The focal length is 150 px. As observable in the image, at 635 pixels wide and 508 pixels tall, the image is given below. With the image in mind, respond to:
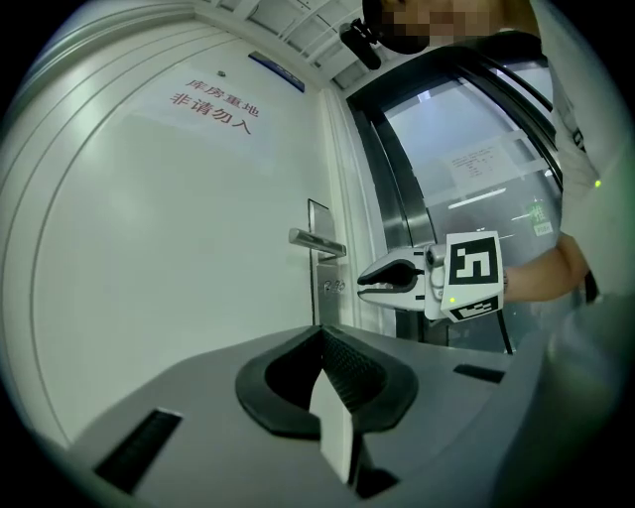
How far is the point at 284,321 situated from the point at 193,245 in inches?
6.86

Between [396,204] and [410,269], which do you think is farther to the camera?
[396,204]

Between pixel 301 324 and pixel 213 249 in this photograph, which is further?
pixel 301 324

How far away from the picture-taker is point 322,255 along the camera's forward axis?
31.4 cm

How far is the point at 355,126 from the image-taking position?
0.745m

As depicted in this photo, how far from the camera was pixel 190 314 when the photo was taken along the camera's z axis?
5.49 inches

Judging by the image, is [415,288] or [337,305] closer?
[415,288]

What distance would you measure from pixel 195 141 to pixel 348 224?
14.35 inches

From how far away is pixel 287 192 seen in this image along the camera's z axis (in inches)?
11.57

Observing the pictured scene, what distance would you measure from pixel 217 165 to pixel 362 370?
306 millimetres

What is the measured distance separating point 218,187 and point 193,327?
0.657ft

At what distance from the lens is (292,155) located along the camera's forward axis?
1.077 ft

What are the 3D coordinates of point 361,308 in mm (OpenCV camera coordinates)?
(104, 129, 332)

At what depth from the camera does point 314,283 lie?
0.948ft

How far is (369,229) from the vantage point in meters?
0.413

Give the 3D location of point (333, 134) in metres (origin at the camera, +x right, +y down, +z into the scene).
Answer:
(0.061, -0.439, 0.465)

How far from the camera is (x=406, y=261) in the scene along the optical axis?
20.4cm
